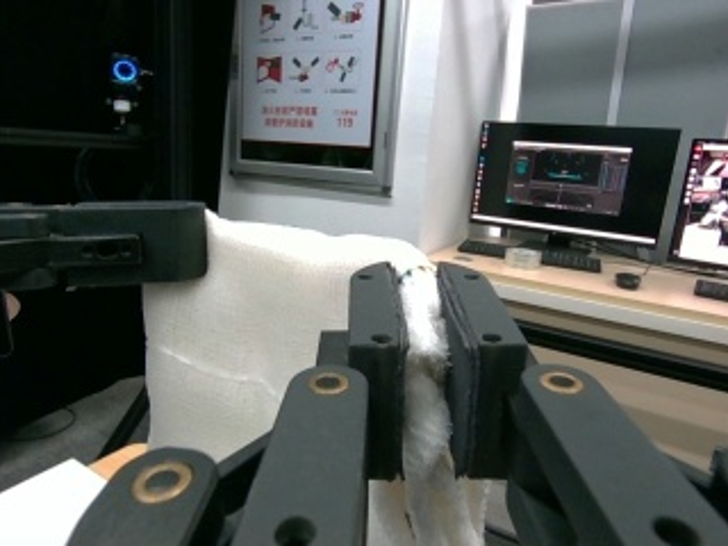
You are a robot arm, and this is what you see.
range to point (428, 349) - 89 millimeters
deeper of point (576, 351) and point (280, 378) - Point (576, 351)
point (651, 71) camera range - 1604 millimeters
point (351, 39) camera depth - 1439 millimeters
